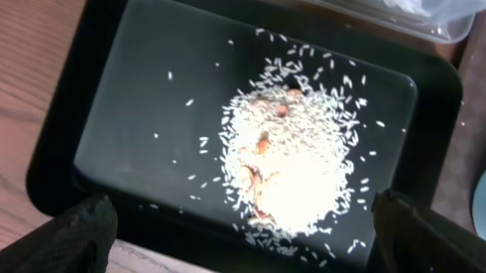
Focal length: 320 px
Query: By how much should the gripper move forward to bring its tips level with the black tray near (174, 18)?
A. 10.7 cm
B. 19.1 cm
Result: B
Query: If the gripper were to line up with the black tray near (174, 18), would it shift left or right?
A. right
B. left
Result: B
